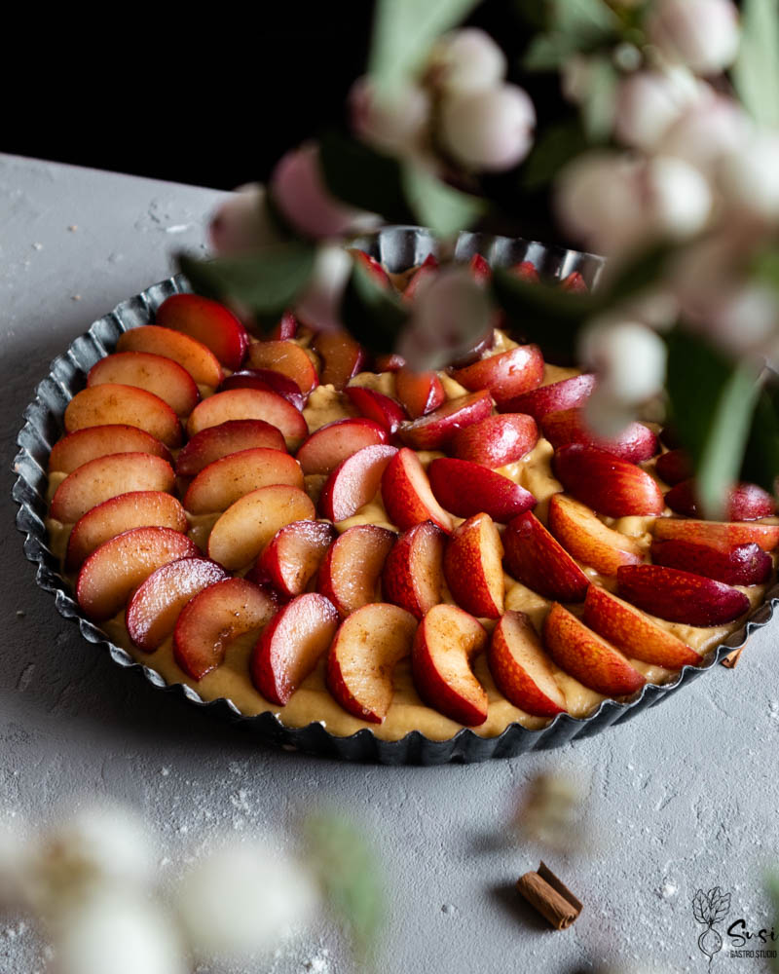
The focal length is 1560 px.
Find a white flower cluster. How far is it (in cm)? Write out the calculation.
Location: (451, 109)
Edge pixels: (352, 113), (531, 105)
Size in pixels = √((531 − 352)² + (113 − 105)²) = 179 px
Real size ≈ 3.3 cm
Distance from the camera = focal length × real size / size in pixels = 1560 × 3.3 / 179 = 28.8 cm
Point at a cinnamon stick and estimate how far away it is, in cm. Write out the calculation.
Location: (549, 897)
Edge pixels: (525, 873), (574, 920)
Size in pixels = √((574 − 525)² + (920 − 873)²) = 68 px
Real size ≈ 2.2 cm
Distance from the camera = focal length × real size / size in pixels = 1560 × 2.2 / 68 = 50.5 cm
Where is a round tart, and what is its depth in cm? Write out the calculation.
Location: (387, 539)
Edge pixels: (54, 480), (760, 597)
Size in pixels = √((760 − 54)² + (597 − 480)²) = 716 px
Real size ≈ 26.0 cm
Distance from the camera = focal length × real size / size in pixels = 1560 × 26.0 / 716 = 56.6 cm
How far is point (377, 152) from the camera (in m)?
0.292
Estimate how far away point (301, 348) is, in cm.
66.9
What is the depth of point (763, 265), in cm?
26.9
